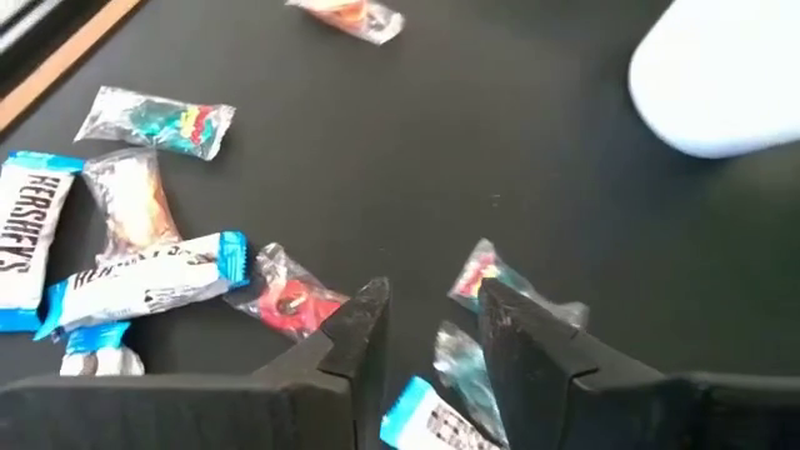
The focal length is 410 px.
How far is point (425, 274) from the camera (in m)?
0.230
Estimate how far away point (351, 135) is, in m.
0.254
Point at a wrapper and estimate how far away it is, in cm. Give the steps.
Position in the image: (148, 120)
Edges: (89, 113), (225, 132)
Span in the image = √((225 - 89)² + (132 - 113)²) = 137 px
Actual span ≈ 7.4 cm
Depth = focal length × actual span / span in the image = 410 × 7.4 / 137 = 22.1 cm
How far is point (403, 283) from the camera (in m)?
0.227
